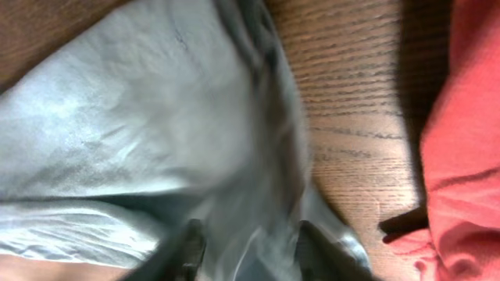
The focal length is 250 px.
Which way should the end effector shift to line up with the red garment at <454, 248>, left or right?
right
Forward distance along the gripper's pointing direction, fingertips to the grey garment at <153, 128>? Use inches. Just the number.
1.6
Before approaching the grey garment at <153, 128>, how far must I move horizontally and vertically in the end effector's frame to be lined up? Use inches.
1.8 to the left, then 1.0 up
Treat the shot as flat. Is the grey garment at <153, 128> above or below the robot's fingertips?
above
